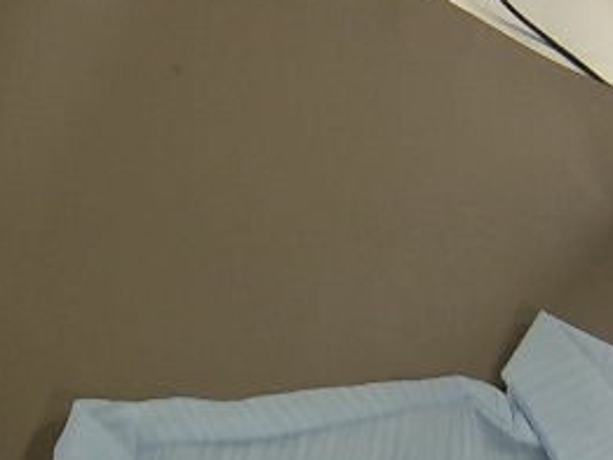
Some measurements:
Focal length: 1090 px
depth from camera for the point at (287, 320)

42 cm

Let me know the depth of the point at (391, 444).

41 cm

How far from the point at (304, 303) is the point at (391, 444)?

6 cm

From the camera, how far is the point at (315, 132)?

47 cm

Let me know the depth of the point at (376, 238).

46 cm

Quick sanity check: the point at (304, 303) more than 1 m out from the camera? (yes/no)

No

